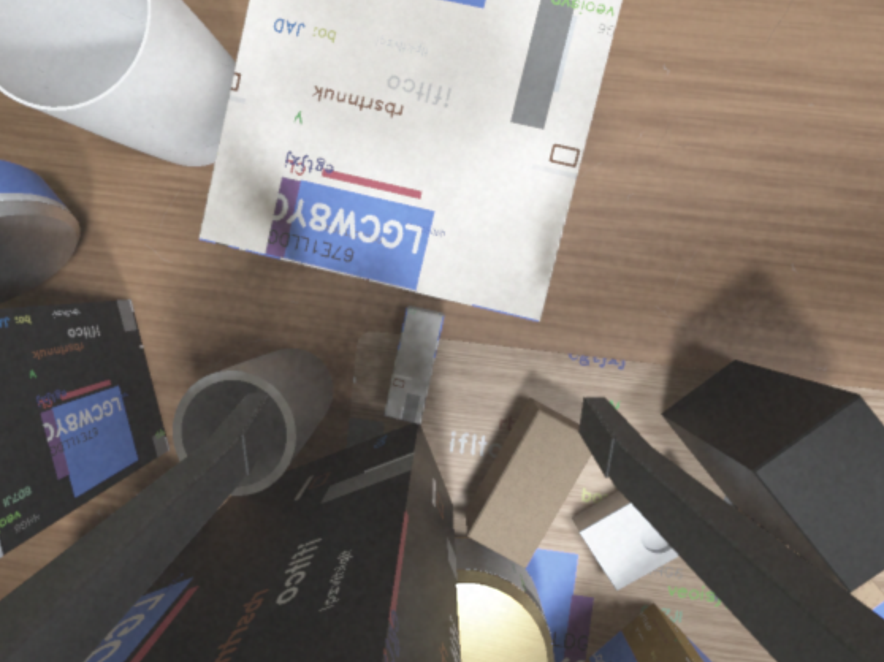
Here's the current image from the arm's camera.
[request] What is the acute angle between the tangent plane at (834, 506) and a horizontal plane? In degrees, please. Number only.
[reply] 0
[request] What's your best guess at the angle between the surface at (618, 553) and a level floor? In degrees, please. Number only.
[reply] 0
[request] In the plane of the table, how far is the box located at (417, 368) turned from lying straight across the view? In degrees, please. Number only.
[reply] 78
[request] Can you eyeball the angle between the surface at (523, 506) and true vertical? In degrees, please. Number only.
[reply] 90
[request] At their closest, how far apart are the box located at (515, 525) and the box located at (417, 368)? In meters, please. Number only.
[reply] 0.048
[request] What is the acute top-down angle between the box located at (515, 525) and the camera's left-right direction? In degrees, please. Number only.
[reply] 62
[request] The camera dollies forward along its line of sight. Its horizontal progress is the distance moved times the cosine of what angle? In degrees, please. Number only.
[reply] 83
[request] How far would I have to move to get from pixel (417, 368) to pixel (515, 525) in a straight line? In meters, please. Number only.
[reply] 0.094
